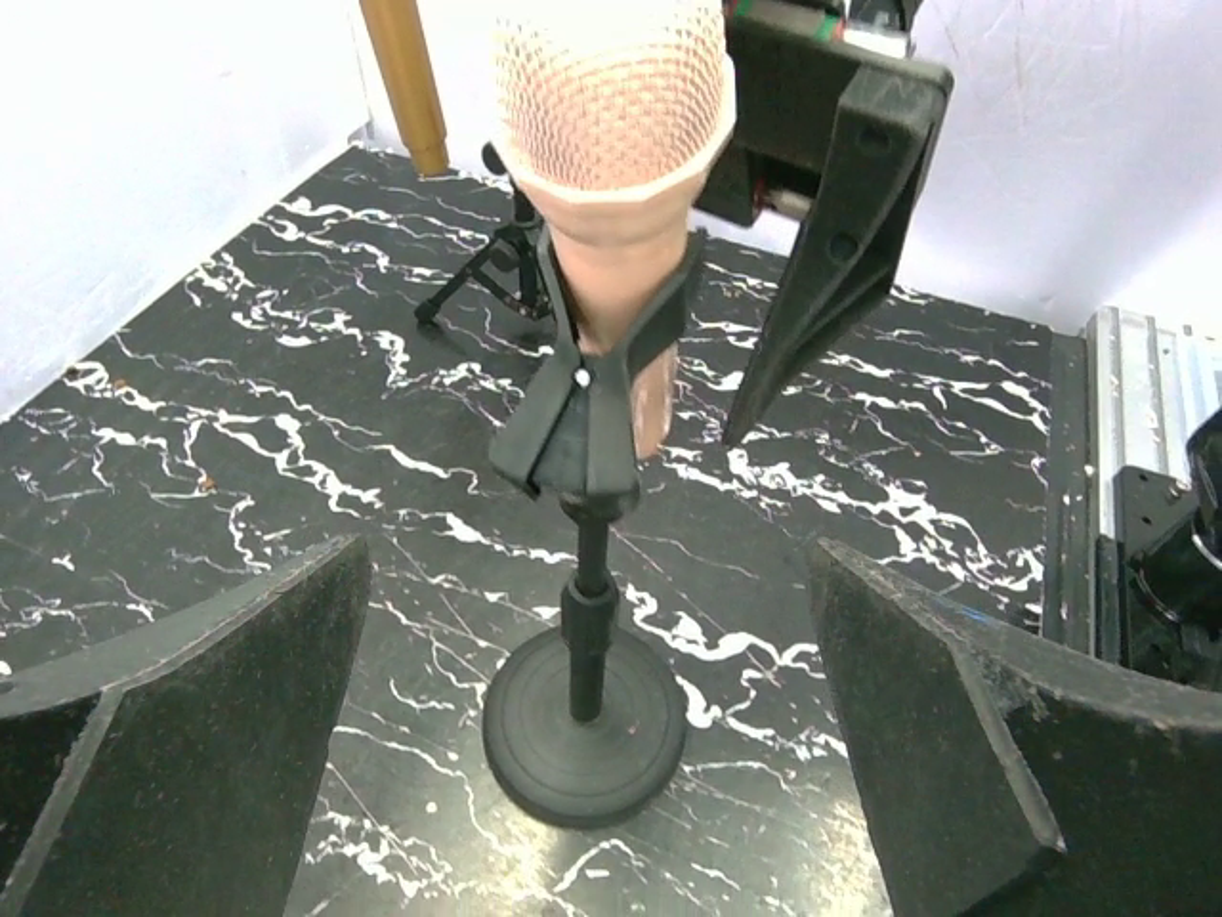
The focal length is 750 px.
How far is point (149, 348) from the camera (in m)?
0.580
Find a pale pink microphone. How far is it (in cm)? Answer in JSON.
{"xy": [613, 90], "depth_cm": 13.1}
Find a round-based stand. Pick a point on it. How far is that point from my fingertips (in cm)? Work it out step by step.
Where the fingertips would meet: at (587, 556), depth ≈ 14.9 cm
Round-based stand: at (575, 774), depth ≈ 37.6 cm
Forward = object depth − fingertip depth = 37.6 − 14.9 = 22.7 cm
Right of the fingertips ≈ -0.9 cm
Down from the fingertips ≈ 13.8 cm
Straight-line distance = √(forward² + right² + down²) = √(22.7² + (-0.9)² + 13.8²) = 26.6 cm
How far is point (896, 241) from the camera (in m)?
0.231
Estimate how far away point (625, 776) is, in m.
0.379
